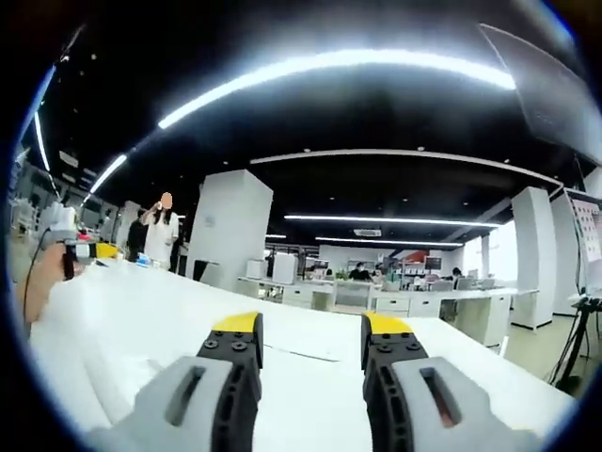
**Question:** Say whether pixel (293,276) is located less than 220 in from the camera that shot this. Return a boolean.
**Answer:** True

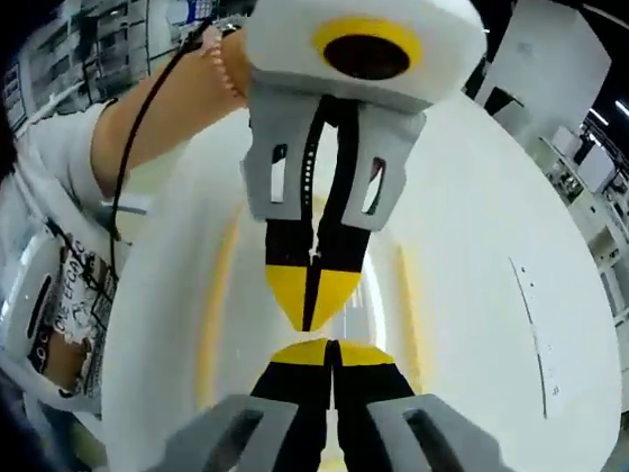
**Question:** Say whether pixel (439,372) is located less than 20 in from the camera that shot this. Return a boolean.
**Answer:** True

